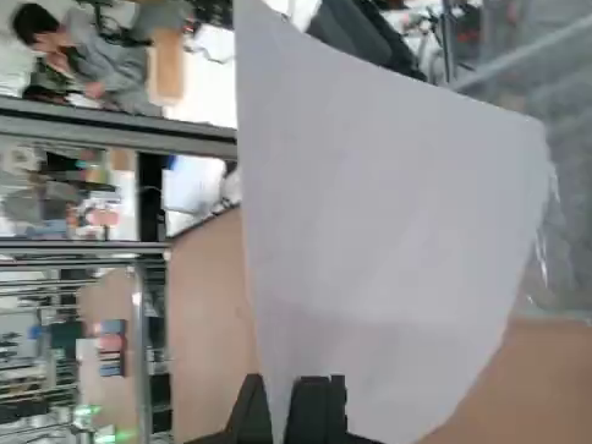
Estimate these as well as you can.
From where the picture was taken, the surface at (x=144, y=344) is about 2.41 metres away.
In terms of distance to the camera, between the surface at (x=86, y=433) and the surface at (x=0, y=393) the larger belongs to the surface at (x=0, y=393).
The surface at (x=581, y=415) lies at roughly 0.47 metres from the camera.
